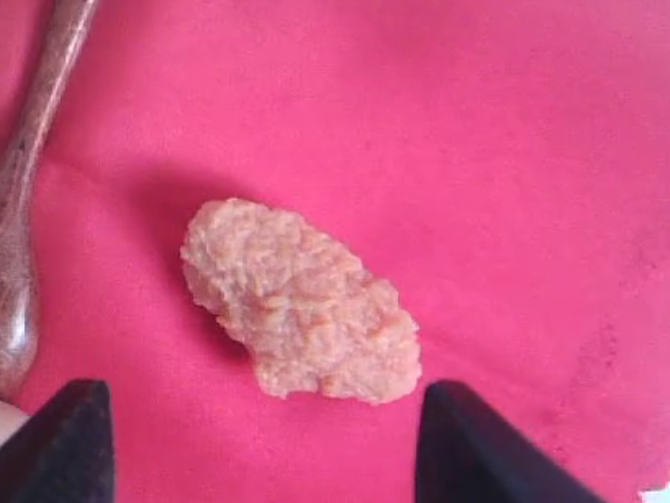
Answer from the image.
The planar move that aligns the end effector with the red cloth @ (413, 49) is 4.2cm right and 3.8cm up.
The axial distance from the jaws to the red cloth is 12.4cm.
